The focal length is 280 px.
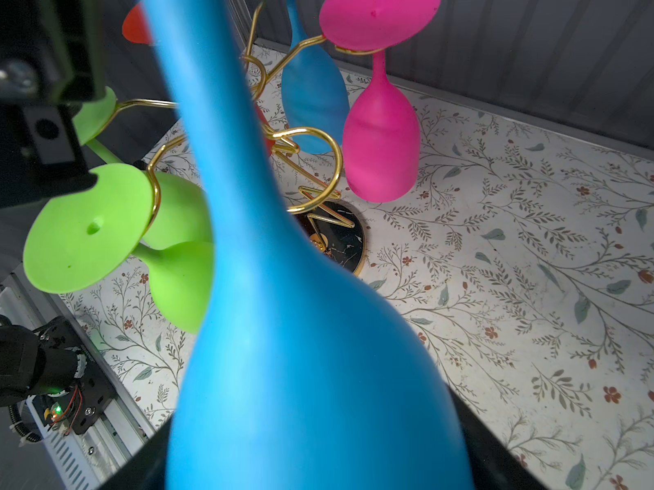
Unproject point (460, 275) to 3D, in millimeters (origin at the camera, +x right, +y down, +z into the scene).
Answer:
(191, 41, 397)

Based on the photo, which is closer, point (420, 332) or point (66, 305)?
point (420, 332)

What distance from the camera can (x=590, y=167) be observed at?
1.364 feet

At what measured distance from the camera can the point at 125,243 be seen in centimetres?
14.4

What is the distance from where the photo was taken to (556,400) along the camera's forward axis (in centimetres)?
32.3

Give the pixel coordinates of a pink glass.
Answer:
(381,139)

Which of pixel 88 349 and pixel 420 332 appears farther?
pixel 88 349

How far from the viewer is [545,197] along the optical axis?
0.41m

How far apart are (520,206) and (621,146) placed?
0.18 metres

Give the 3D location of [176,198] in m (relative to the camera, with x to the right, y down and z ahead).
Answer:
(-0.151, -0.044, 0.275)

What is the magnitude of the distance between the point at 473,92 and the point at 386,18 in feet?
1.49

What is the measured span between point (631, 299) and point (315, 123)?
43.9 cm

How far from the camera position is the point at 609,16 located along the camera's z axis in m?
0.34

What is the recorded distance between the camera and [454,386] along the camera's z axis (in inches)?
13.77

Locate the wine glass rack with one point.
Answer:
(340,238)

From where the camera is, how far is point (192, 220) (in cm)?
28.7

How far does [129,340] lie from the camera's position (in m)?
0.47

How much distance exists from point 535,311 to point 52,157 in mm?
466

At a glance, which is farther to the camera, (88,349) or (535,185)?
(88,349)
